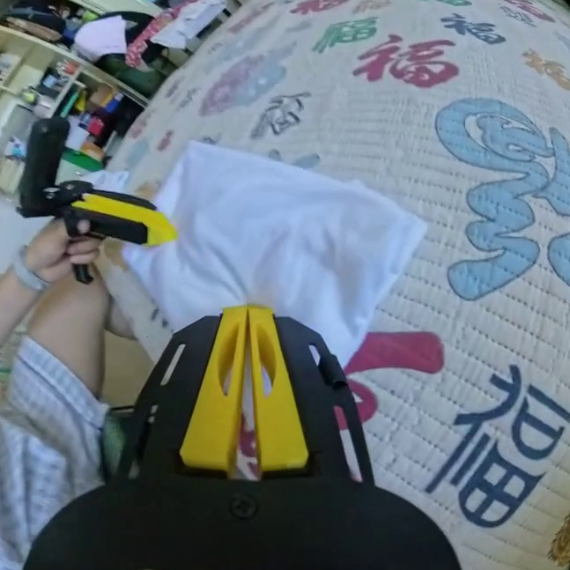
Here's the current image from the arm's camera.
How far off is pixel 147,172 from whoever took this picture?
~34.7 cm
Tell me how far it is between pixel 467,320 and pixel 445,425.
~5.3 cm
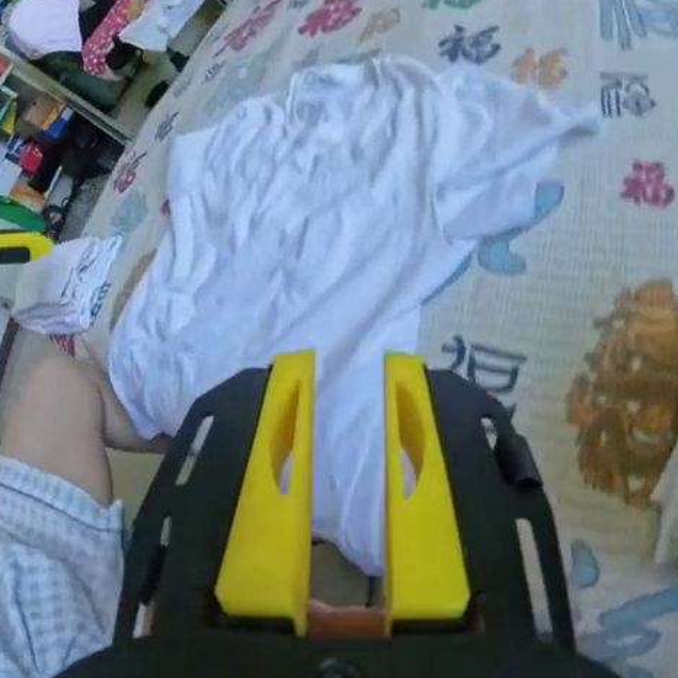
How far off is pixel 441,463 from whoever took this picture?
~7.9 cm
Tell me how far it is between pixel 441,463 and pixel 77,646.
~40.7 cm
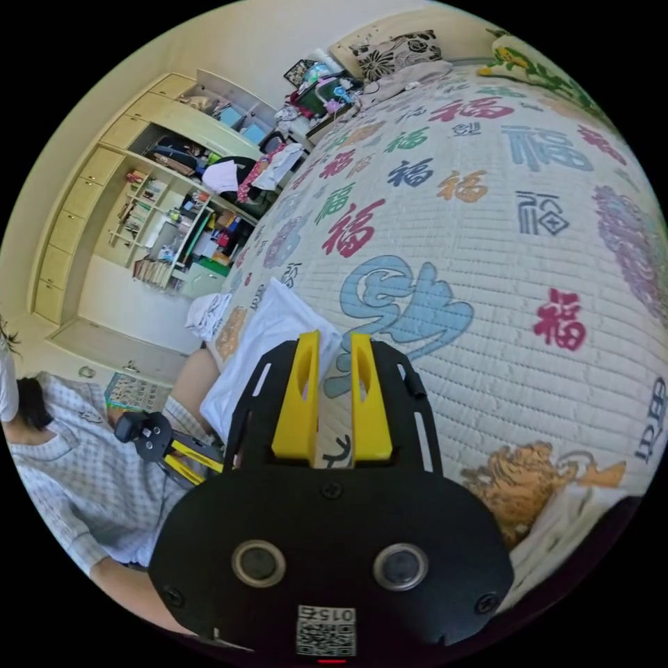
How far off is pixel 260,222 from whoever took this picture?
~67.0 cm
Tell me how far it is between pixel 260,222 and pixel 333,236.
~59.5 cm
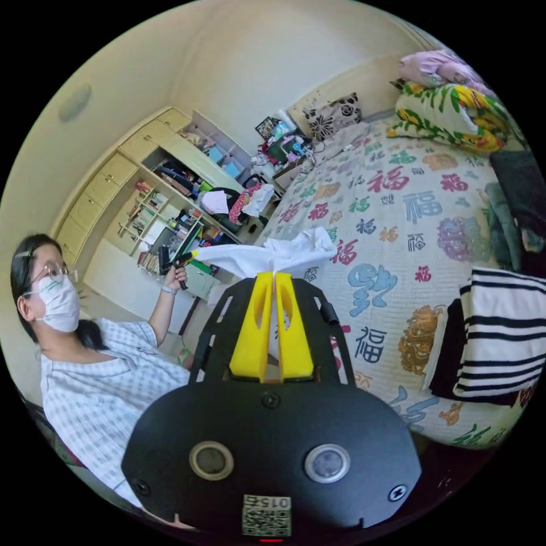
How far off is pixel 410,343 from whoever took this picture?
~23.3 cm
Tell me how far it is between pixel 209,198 and pixel 349,143.
~143.6 cm
